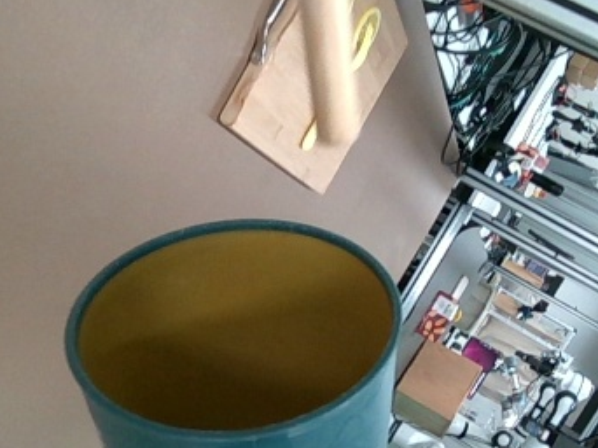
The point at x=306, y=338 or the point at x=273, y=181: which one is farther away from the camera?
A) the point at x=273, y=181
B) the point at x=306, y=338

A)

Compare the cup located at x=240, y=389 with the point at x=588, y=55: which one is closer to the camera?
A) the cup located at x=240, y=389
B) the point at x=588, y=55

A)

What distance is the point at x=39, y=240 from the camera at?
A) 32.6 centimeters
B) 51.9 centimeters

B)

I need the depth offset of the point at x=58, y=384 relative to the point at x=187, y=359, please.
A) 42.9 centimeters
B) 62.9 centimeters
C) 29.2 centimeters

A)

How far away does the point at x=194, y=14 sit from the point where this was shot?
A) 55.3 centimeters
B) 28.8 centimeters

A)

Taking depth into account, what's the distance between the point at x=588, y=55 and the cup located at x=240, y=389?
A) 63.1 centimeters
B) 37.1 centimeters

A)

